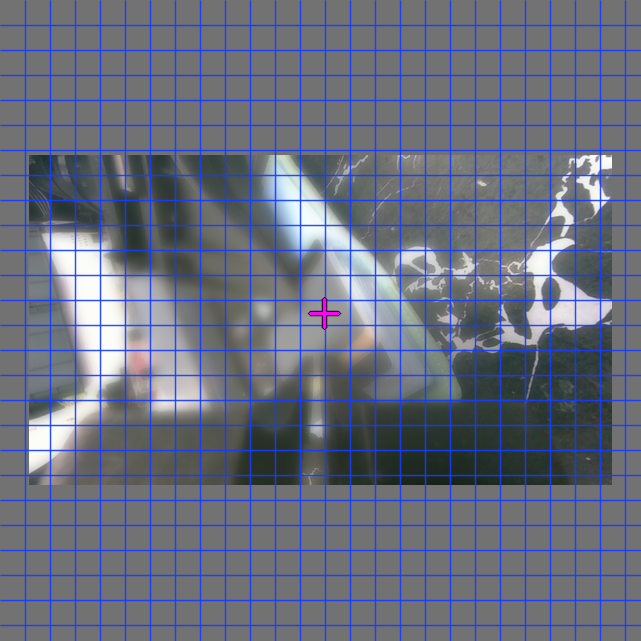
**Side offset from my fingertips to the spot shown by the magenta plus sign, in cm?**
0.4 centimeters right

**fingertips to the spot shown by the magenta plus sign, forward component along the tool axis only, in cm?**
around 1.7 centimeters

